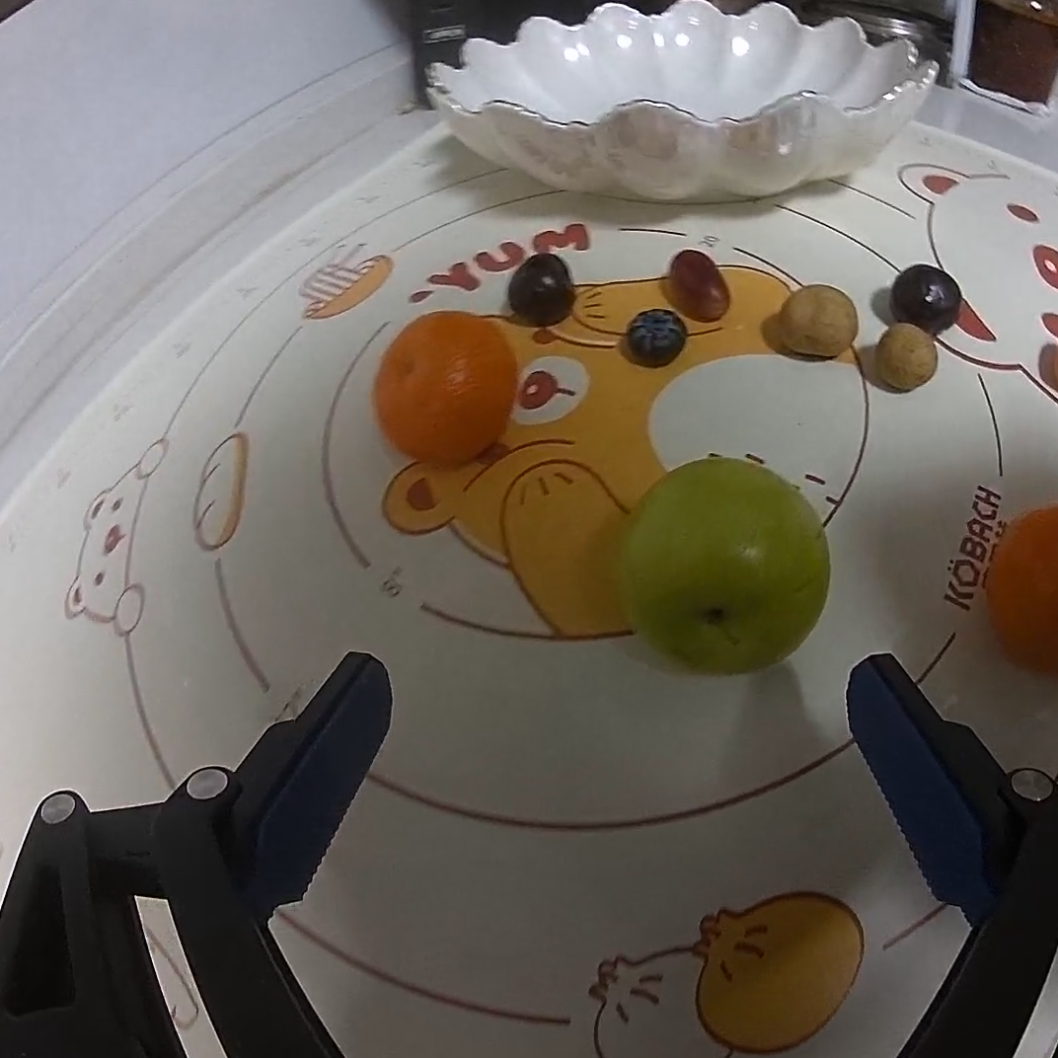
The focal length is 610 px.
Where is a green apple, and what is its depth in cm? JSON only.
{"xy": [724, 566], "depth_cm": 11.9}
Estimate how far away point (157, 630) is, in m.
0.166
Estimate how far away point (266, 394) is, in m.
0.228
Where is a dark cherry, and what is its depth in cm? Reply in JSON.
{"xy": [540, 287], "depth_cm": 21.5}
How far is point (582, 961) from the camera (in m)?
0.107
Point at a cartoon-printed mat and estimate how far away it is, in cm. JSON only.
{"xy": [526, 808], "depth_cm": 13.1}
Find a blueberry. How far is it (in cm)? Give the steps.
Location: (654, 336)
Opposite edges: (625, 330), (685, 345)
Span in the image = sqrt((685 - 625)**2 + (345 - 330)**2) = 62 px
Real span ~ 2.1 cm
Depth = focal length * real span / span in the image = 610 * 2.1 / 62 = 20.7 cm
